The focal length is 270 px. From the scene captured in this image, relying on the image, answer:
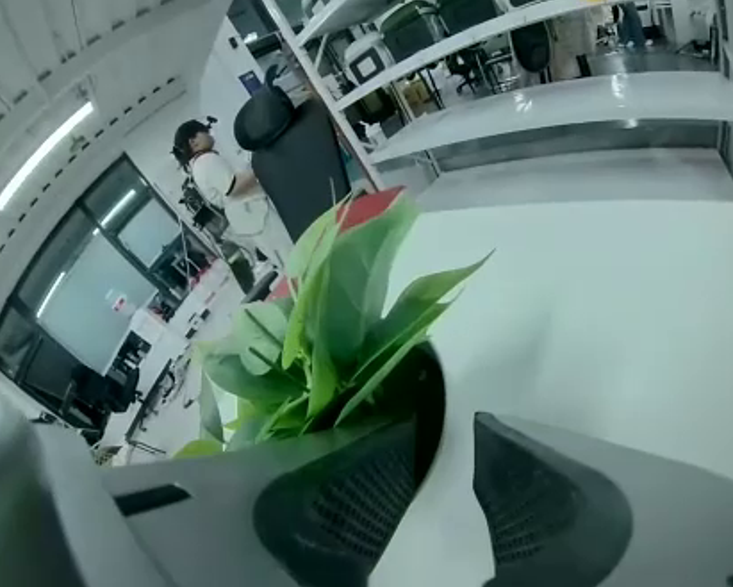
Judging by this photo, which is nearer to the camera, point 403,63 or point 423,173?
point 403,63

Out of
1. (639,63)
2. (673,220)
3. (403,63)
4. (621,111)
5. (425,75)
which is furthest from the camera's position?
(425,75)

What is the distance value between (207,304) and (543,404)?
4390 millimetres

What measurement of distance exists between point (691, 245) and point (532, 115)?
3.487 ft

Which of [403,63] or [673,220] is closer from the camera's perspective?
[673,220]

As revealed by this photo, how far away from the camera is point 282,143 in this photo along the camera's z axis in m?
0.787

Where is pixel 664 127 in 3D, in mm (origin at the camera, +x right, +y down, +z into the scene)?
(1478, -898, 689)

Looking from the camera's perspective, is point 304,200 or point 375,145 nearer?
point 304,200

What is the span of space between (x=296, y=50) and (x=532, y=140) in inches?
59.03

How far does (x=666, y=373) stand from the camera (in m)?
0.101

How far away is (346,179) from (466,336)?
1.960 ft

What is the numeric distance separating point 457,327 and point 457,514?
15.8 cm

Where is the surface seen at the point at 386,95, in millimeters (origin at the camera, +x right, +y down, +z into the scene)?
(188, -4068, 4826)

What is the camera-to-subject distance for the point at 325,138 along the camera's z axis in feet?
2.108

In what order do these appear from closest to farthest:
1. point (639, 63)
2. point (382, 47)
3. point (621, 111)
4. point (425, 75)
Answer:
point (621, 111), point (382, 47), point (639, 63), point (425, 75)

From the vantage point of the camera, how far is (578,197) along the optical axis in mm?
988

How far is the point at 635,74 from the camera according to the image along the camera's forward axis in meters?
0.608

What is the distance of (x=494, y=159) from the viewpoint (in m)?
1.628

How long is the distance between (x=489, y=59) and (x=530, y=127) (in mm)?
2990

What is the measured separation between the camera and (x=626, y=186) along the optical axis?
2.690 feet

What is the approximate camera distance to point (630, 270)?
0.507ft

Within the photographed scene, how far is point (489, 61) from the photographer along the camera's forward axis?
98.79 inches

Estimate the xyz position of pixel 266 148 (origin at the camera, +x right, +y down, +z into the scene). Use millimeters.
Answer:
(-358, -475, 862)
